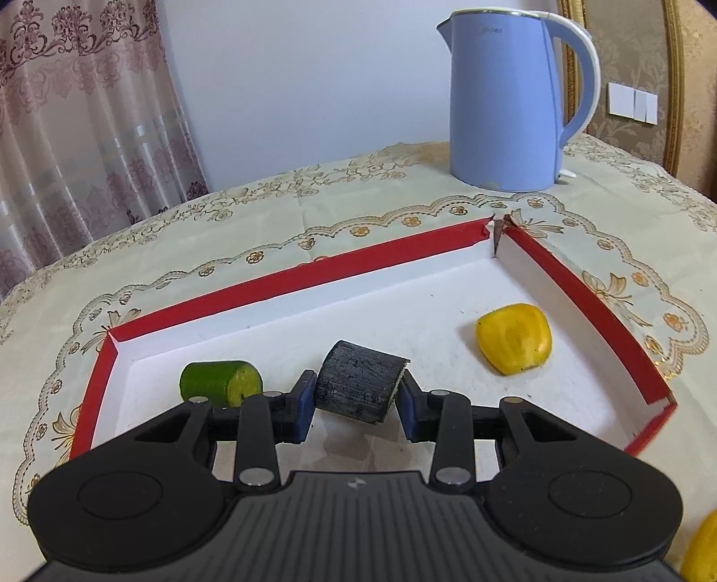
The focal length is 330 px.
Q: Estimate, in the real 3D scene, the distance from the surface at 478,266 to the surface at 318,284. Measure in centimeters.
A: Approx. 12.2 cm
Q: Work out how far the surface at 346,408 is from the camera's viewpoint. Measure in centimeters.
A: Approx. 13.0 cm
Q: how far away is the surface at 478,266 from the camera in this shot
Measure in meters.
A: Approx. 0.246 m
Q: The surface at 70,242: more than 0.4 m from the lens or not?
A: Yes
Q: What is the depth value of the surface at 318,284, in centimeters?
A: Approx. 23.0 cm
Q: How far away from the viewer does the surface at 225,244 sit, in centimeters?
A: Approx. 35.1 cm
